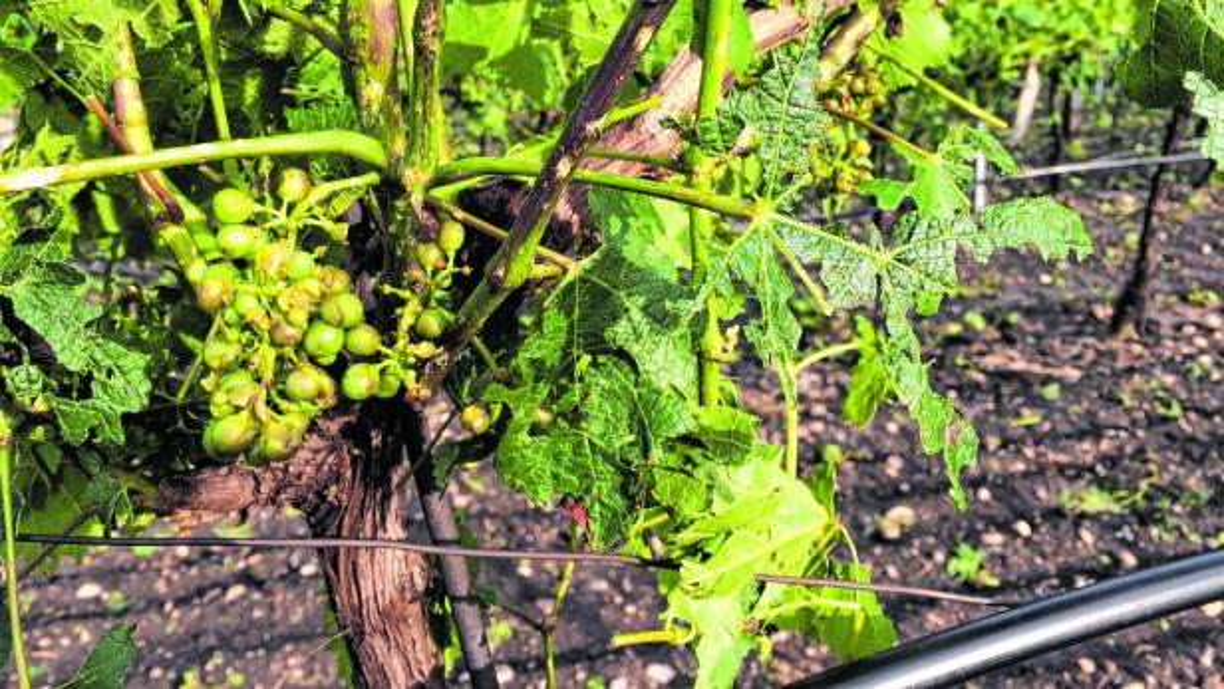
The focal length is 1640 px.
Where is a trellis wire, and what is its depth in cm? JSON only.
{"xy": [493, 551], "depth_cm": 65.1}
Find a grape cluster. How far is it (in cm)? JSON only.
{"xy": [301, 318], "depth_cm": 56.3}
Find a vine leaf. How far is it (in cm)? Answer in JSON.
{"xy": [605, 374], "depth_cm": 60.2}
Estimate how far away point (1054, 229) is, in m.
0.584
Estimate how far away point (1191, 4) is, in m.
0.595
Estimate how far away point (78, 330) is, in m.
0.588
